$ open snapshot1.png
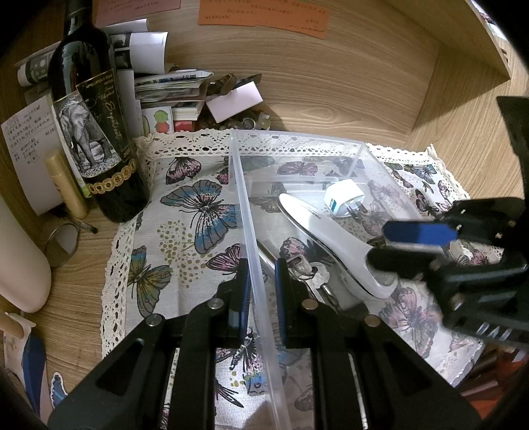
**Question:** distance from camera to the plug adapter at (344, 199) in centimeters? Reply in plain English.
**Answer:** It's about 20.9cm away.

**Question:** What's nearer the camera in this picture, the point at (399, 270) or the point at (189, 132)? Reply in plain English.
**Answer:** That would be the point at (399, 270).

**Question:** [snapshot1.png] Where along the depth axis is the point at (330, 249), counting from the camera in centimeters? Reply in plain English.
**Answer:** Somewhere near 17.1cm.

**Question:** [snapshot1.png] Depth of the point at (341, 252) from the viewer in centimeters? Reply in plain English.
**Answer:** 16.3cm or so.

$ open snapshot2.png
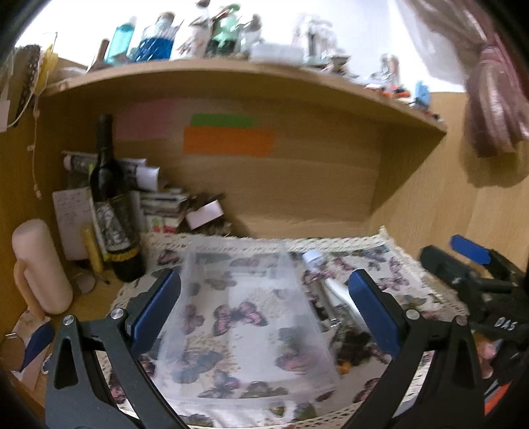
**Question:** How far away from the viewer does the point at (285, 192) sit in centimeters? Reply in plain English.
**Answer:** The point at (285, 192) sits about 49.9cm away.

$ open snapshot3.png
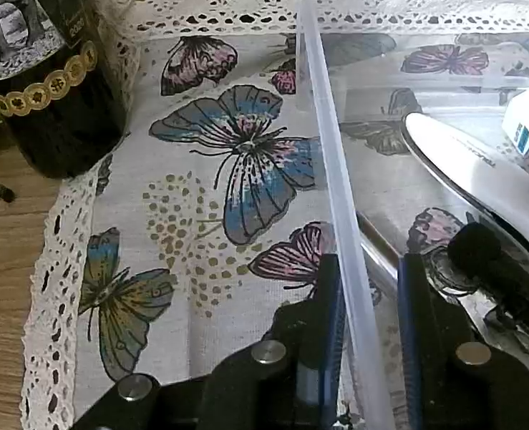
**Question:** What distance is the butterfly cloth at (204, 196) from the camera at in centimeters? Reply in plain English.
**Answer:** It's about 20.7cm away.

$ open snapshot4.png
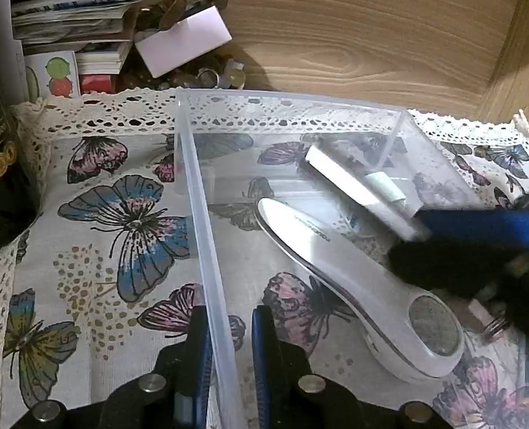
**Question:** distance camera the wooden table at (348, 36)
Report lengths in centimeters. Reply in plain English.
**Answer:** It's about 35.4cm away.

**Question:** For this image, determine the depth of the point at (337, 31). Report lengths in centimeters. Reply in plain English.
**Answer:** I'd estimate 34.7cm.

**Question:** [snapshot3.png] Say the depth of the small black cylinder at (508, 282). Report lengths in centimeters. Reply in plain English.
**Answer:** Approximately 14.3cm.

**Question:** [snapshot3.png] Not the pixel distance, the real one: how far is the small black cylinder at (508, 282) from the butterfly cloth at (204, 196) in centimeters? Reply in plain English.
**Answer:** It's about 13.8cm.

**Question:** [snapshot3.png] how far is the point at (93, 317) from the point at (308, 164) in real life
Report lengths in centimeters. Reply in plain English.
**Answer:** It's about 12.4cm.

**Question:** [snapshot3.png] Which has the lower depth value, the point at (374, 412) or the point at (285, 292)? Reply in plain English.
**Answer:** The point at (374, 412), it seems.

